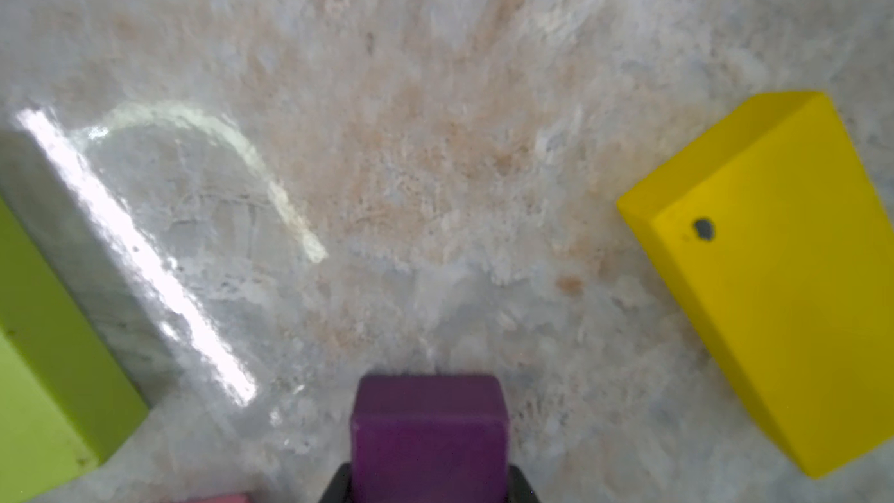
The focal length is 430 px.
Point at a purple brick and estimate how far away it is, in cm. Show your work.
Position in the image: (430, 425)
Edge pixels: (353, 500), (504, 500)
Apparent size = 504 - 353 = 151 px
Actual size ≈ 2.8 cm
Depth = focal length * actual size / apparent size = 430 * 2.8 / 151 = 8.0 cm
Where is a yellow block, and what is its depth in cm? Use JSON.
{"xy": [798, 291], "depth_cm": 7.3}
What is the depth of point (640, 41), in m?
0.076
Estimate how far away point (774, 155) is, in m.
0.067
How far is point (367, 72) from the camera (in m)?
0.077
